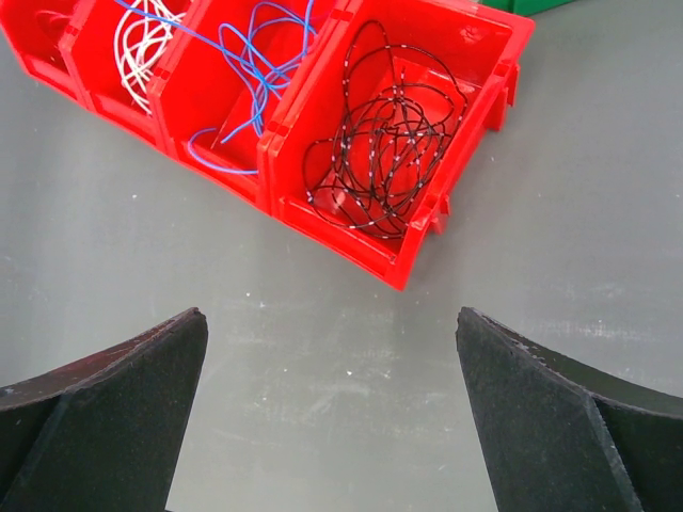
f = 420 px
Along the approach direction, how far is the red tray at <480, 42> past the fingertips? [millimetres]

204 mm

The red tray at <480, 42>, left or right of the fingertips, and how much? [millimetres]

right 96 mm

